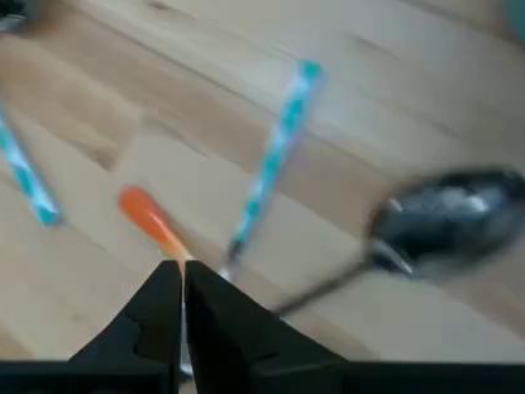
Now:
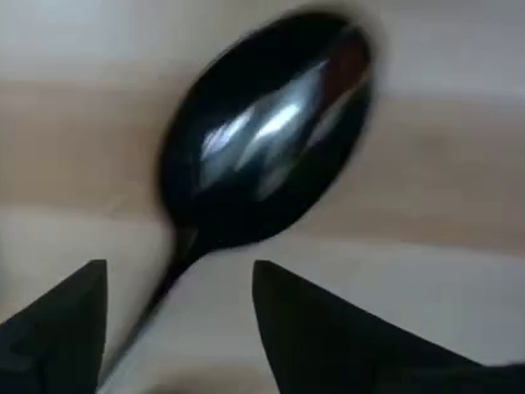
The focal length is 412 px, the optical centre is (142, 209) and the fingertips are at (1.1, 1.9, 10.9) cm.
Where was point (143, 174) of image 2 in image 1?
[364, 210]
